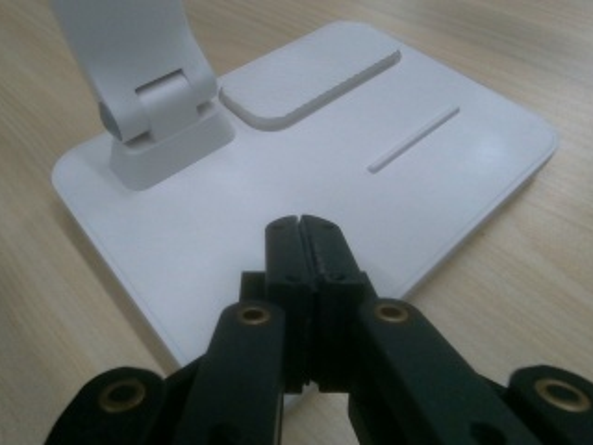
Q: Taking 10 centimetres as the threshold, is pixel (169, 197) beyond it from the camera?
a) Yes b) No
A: a
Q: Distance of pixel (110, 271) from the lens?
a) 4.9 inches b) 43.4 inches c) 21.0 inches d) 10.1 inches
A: a
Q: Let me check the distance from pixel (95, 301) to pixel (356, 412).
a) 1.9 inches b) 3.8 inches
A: b
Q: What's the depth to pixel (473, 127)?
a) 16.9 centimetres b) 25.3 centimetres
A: a
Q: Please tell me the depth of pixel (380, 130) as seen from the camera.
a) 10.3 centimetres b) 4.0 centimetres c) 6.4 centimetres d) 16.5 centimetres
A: d
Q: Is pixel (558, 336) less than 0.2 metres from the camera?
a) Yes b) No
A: a
